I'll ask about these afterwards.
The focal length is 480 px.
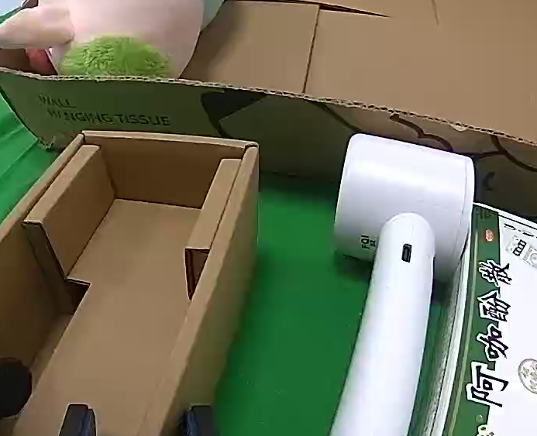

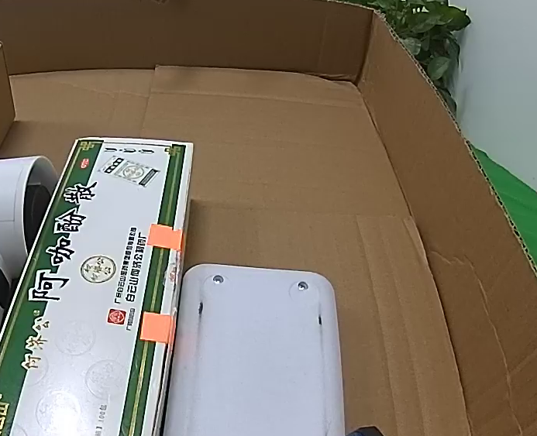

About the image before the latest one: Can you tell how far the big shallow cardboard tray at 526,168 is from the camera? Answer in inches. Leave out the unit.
7.8

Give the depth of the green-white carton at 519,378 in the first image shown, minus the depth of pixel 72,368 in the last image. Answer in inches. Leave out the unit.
-1.7

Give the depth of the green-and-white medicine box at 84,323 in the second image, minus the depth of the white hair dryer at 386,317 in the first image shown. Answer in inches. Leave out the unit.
1.5

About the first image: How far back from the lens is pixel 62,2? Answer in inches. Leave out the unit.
9.1

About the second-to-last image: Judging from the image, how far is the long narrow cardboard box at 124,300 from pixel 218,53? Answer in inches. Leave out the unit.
7.6

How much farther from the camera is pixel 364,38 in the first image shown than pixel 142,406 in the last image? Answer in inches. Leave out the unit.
5.4

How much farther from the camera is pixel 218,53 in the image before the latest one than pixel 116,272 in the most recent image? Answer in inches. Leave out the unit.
3.4

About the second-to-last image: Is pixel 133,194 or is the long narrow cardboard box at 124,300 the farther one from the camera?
pixel 133,194

